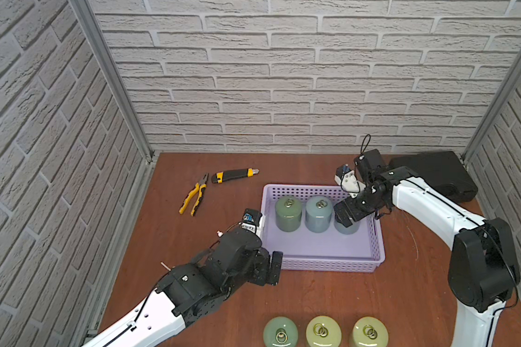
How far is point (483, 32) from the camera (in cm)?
91.2
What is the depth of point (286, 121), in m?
1.159
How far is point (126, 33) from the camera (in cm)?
92.4
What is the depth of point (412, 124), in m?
1.174
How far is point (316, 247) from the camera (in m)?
0.998
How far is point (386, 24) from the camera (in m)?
0.903
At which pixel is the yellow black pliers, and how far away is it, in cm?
(198, 191), 109.9 cm
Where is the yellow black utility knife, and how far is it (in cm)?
(218, 178), 113.9 cm
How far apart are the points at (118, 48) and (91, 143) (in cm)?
28.0
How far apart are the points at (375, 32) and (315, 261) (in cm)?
64.6
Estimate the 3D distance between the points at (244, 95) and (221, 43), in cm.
18.2
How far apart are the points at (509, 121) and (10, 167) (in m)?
1.296
